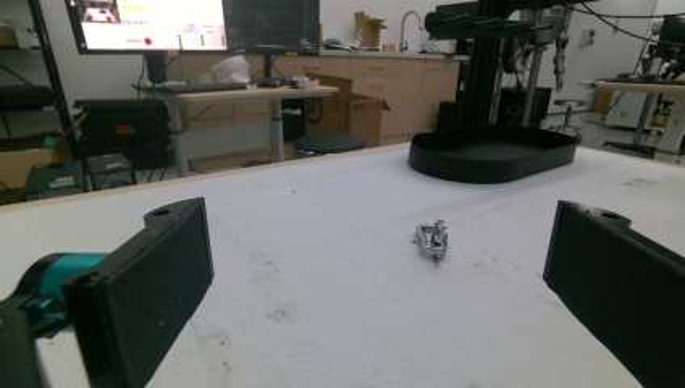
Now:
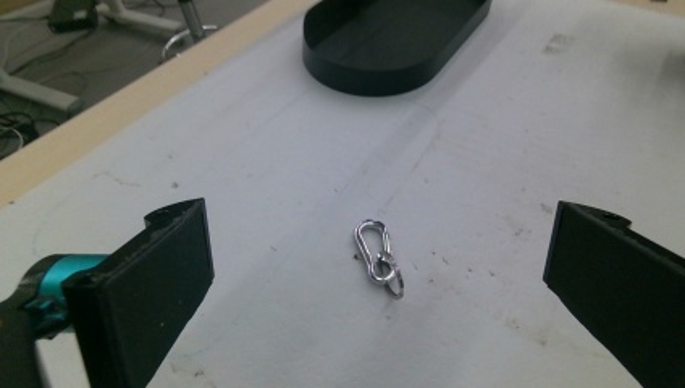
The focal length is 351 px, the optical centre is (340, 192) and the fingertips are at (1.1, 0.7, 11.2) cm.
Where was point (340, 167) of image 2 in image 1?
[417, 204]
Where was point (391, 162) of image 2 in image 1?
[461, 209]
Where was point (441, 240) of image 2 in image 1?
[494, 249]
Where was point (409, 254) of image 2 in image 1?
[461, 249]
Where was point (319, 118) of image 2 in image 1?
[409, 184]
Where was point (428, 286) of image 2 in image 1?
[473, 268]
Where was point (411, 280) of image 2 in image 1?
[458, 262]
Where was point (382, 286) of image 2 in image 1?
[431, 257]
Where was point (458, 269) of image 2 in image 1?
[505, 265]
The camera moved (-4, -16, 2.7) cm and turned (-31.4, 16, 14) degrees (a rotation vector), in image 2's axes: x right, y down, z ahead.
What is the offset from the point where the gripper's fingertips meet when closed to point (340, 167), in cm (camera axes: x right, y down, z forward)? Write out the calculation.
Match in image 1: (417, 204)
Lens distortion: small
Without the rotation = (417, 204) rotated by (31.4, -16, -14) degrees = (295, -13)
Parallax in y = -13 - 167 = -180 px
Pixels from centre = -13 - 192 = -205 px
Depth = (focal length * move down - pixels from centre * move ahead) / parallax = (351 * (-16) - (-205) * 2.7) / (-180) = (-5616 - (-553.5)) / (-180) = -5062.5 / (-180) = 28.1 cm
Right of the camera = (x - centre x) * depth / focal length = (340 - 340) * 28.1 / 351 = 0.0 cm
Down from the camera = (y - centre y) * depth / focal length = (167 - 192) * 28.1 / 351 = -2.0 cm
From the fingertips = (right, down, depth) - fingertips = (0.0, -2.0, 28.1) - (1.1, 0.7, 11.2) = (-1.1, -2.7, 16.9) cm
Between the fingers? no
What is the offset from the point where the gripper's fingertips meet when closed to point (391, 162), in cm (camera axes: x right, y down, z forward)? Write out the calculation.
Match in image 1: (461, 209)
Lens distortion: small
Without the rotation = (461, 209) rotated by (31.4, -16, -14) degrees = (342, -16)
Parallax in y = -16 - 162 = -178 px
Pixels from centre = -16 - 192 = -208 px
Depth = (focal length * move down - pixels from centre * move ahead) / parallax = (351 * (-16) - (-208) * 2.7) / (-178) = (-5616 - (-561.6)) / (-178) = -5054.4 / (-178) = 28.4 cm
Right of the camera = (x - centre x) * depth / focal length = (391 - 340) * 28.4 / 351 = 4.1 cm
Down from the camera = (y - centre y) * depth / focal length = (162 - 192) * 28.4 / 351 = -2.4 cm
From the fingertips = (right, down, depth) - fingertips = (4.1, -2.4, 28.4) - (1.1, 0.7, 11.2) = (3.0, -3.1, 17.2) cm
Between the fingers? no
